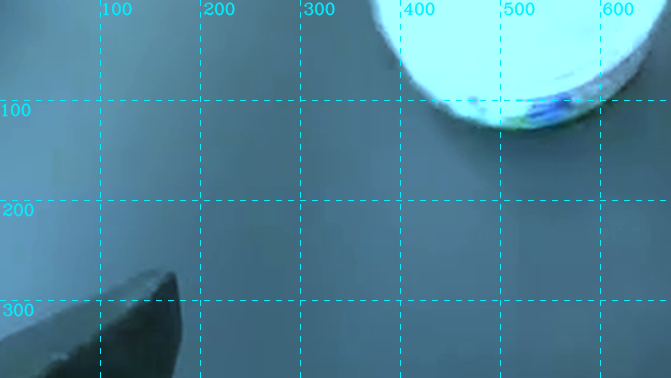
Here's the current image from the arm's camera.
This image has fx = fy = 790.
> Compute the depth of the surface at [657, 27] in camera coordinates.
241 millimetres.
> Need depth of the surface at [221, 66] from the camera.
278 millimetres.
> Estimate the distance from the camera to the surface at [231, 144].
271 millimetres.
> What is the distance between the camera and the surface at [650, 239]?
227 millimetres.
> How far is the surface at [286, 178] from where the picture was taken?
262 millimetres.
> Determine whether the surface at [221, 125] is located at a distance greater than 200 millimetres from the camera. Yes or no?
Yes.
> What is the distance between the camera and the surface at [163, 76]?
284 millimetres.
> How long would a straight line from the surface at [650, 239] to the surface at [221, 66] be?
154 millimetres.
